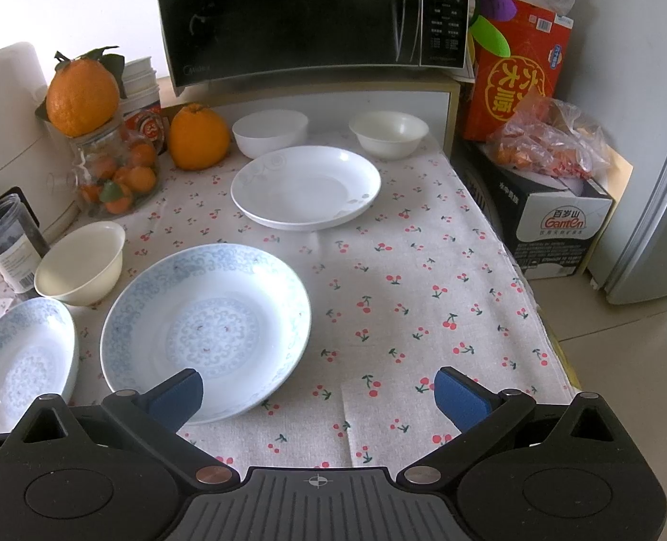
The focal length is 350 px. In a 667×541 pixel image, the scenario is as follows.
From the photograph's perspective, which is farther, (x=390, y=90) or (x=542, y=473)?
(x=390, y=90)

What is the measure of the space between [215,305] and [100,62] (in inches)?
13.79

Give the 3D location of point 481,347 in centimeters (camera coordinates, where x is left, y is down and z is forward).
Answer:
(-12.3, 6.3, 27.3)

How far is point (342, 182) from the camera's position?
0.45m

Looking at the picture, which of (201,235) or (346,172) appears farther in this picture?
(346,172)

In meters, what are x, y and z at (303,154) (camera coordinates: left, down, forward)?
(0.039, -0.158, 0.464)

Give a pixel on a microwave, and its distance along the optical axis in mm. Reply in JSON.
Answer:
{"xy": [312, 14], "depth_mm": 405}

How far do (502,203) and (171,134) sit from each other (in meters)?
0.62

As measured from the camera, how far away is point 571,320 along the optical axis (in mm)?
665

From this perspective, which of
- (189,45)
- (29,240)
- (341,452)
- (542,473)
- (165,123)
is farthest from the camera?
(165,123)

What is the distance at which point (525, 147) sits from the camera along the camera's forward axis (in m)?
0.60

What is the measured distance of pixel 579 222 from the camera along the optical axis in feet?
2.05

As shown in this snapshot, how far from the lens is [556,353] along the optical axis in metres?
0.27

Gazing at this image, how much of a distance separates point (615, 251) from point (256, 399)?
2.686 feet

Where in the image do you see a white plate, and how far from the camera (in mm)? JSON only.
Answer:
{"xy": [306, 185], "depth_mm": 445}

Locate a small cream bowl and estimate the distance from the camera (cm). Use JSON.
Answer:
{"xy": [387, 131], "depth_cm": 52.4}

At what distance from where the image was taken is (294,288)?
28.9 centimetres

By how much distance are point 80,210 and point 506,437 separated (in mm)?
576

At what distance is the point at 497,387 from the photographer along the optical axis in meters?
0.25

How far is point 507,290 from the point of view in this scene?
315mm

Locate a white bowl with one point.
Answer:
(270, 131)
